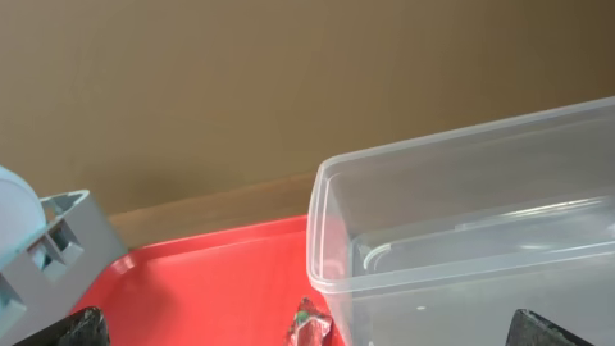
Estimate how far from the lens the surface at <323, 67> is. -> 57.2 centimeters
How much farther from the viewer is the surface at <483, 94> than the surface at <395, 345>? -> 29.9 centimeters
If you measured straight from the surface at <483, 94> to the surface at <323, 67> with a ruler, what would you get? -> 22.3 centimeters
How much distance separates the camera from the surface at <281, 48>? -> 56.5 centimeters
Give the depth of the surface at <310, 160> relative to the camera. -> 63.0 centimeters
